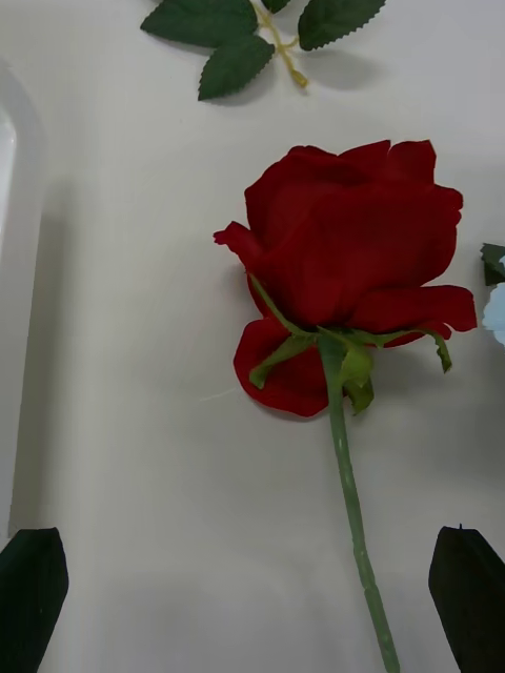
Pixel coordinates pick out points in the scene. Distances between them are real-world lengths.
| distance from point (x=21, y=523) to point (x=345, y=28) | 25.9 cm |
| farthest of point (x=126, y=256) and point (x=392, y=21) | Point (x=392, y=21) |
| far object point (x=21, y=523) vs point (x=345, y=28) | Point (x=345, y=28) |
| closer to viewer point (x=476, y=131) vs point (x=179, y=323) | Point (x=179, y=323) |
| measured depth of point (x=307, y=70) | 21.3 cm |
